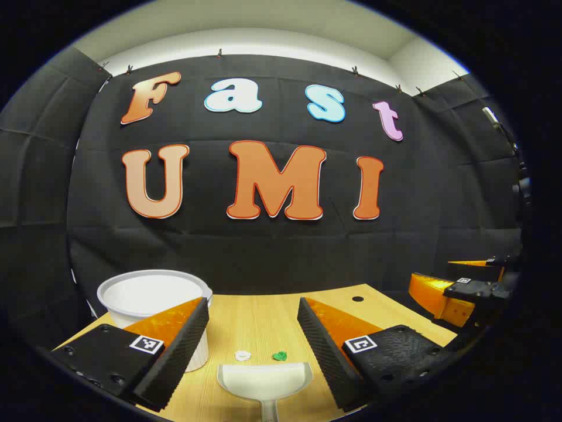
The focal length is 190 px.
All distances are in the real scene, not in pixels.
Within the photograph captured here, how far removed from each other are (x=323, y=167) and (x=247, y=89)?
453 millimetres

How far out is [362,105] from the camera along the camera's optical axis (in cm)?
68.1

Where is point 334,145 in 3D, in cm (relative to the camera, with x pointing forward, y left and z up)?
(65.7, -21.2, 28.1)

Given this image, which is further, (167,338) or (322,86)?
(322,86)

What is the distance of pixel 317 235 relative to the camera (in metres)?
0.665

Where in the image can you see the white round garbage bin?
[151, 302]

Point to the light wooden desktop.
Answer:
(257, 319)

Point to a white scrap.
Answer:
(243,355)

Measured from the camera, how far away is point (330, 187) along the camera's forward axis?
0.664 m

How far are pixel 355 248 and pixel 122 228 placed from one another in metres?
0.922

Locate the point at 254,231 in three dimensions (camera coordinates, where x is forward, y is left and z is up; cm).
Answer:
(62.8, 8.8, -8.0)

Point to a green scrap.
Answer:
(280, 355)

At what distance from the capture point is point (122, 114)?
48.3 centimetres

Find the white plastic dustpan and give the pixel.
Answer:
(266,381)

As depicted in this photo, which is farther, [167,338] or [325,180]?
[325,180]

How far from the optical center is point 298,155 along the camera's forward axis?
62.9 cm

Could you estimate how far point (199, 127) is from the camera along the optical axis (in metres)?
0.561

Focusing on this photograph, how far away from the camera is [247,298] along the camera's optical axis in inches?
25.02

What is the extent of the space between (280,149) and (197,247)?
48.2cm

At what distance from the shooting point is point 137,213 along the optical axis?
53.7cm

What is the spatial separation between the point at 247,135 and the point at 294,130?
0.170 metres
